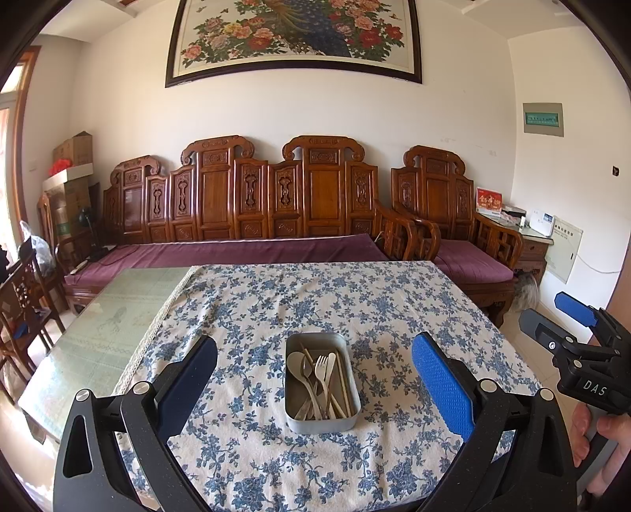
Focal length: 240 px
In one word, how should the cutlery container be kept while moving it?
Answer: Upright
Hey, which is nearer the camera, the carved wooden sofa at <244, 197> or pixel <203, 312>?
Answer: Pixel <203, 312>
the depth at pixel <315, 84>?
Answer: Around 1.25 m
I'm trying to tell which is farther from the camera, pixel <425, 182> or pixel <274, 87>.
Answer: Pixel <425, 182>
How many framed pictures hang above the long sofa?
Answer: Just one
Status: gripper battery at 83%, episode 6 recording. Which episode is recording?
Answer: Episode 6 is recording.
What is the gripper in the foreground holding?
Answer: The foreground gripper is open and isn't holding anything.
